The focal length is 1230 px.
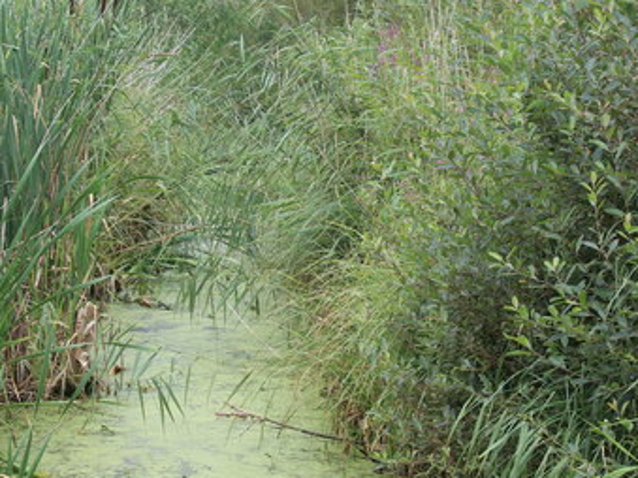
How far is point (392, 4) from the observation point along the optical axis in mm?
7169

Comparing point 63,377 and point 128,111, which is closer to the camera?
point 63,377

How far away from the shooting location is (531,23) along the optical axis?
3401 mm

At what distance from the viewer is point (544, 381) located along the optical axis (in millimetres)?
3305

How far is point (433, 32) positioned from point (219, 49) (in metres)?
5.21

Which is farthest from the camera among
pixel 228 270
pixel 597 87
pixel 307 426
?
pixel 228 270

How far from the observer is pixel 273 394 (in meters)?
4.53

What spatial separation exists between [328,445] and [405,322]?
2.27 ft

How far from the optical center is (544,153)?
335cm

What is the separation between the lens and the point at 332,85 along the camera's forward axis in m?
6.07

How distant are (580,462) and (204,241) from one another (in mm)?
3358

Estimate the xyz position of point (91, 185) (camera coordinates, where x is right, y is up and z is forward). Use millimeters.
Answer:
(-702, 165, 3761)

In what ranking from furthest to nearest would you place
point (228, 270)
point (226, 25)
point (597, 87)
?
point (226, 25) → point (228, 270) → point (597, 87)

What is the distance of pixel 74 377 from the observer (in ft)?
14.7

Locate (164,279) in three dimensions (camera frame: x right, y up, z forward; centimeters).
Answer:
(-76, -20, 601)

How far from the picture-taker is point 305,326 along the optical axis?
494 cm

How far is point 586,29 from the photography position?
11.1 ft

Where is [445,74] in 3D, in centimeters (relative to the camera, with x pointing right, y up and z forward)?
(48, 63, 478)

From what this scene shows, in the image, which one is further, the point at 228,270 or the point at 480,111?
the point at 228,270

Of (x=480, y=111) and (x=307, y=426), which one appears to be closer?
(x=480, y=111)

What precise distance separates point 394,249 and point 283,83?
2.56m

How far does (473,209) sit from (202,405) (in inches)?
57.3

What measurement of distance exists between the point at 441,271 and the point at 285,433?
1055 mm
